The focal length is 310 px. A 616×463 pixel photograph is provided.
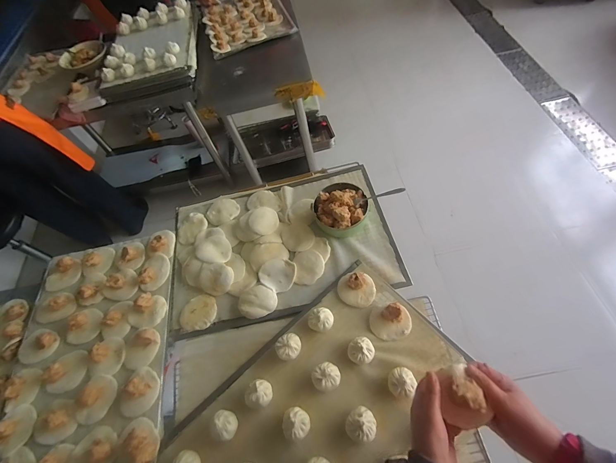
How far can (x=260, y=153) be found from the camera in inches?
83.27

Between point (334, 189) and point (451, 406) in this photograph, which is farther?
point (334, 189)

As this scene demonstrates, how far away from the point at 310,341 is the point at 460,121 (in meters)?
1.941

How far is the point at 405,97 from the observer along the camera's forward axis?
86.96 inches

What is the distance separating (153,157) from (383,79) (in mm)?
1664

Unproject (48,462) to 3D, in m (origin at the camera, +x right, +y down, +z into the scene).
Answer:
(-0.538, 0.478, 0.642)

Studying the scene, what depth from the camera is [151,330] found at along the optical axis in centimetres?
75.3

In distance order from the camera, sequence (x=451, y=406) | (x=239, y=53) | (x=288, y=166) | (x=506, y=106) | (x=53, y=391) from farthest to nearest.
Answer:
(x=506, y=106)
(x=288, y=166)
(x=239, y=53)
(x=53, y=391)
(x=451, y=406)

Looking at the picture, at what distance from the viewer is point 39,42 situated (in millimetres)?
1725

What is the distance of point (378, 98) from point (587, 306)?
1.684 meters

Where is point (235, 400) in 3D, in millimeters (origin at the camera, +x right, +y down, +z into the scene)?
(-153, 355, 652)

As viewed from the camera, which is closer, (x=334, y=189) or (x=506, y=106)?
(x=334, y=189)

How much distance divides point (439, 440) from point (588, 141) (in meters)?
2.158

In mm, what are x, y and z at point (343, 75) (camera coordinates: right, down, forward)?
(253, -1113, 2216)

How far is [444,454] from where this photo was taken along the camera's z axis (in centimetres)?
39.7

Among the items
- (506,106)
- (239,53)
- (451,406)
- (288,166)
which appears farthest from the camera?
(506,106)

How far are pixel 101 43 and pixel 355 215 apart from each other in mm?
1627

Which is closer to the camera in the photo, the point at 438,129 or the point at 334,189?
the point at 334,189

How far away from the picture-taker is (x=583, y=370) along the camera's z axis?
1457mm

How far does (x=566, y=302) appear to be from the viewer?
1.490 m

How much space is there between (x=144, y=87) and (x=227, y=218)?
2.818 feet

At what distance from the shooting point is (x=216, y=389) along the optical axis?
69.4cm

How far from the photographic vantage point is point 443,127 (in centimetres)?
208.7
